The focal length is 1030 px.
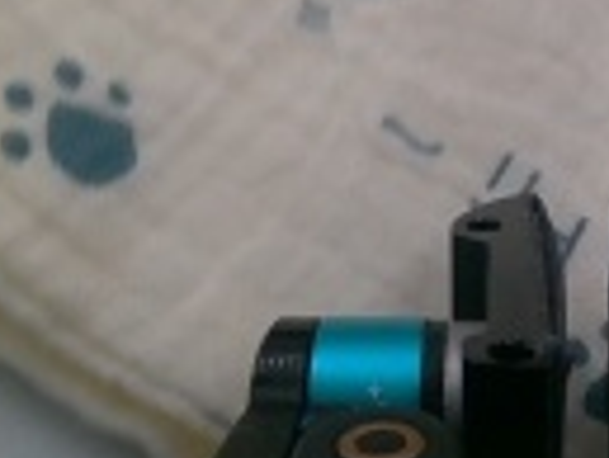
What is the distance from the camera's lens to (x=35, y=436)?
0.11 m

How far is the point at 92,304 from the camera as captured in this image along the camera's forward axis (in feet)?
0.33

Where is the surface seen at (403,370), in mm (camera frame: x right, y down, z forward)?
(8, 11, 79)

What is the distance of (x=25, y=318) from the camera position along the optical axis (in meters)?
0.11

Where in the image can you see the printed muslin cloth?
[257,25]

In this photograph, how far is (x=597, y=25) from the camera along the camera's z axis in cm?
14.2

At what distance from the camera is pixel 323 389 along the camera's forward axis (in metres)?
0.08

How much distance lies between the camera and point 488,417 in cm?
7.4

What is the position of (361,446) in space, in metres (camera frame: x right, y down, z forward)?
(0.004, 0.015, 0.069)

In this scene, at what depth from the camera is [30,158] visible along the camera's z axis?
4.29 inches

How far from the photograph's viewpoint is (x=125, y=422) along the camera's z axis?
98 millimetres
